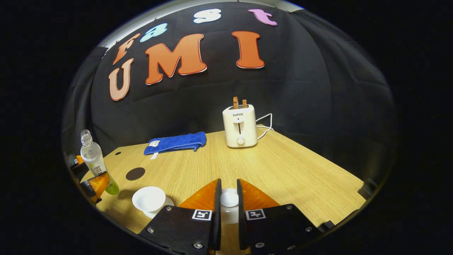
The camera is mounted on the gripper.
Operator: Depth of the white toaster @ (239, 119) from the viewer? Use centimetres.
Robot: 39.7 centimetres, roughly.
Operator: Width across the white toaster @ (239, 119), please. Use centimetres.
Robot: Looks like 11.8 centimetres.
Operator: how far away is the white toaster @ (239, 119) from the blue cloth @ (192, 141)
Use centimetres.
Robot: About 27.2 centimetres apart.
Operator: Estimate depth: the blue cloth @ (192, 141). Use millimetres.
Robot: 534 millimetres or so.
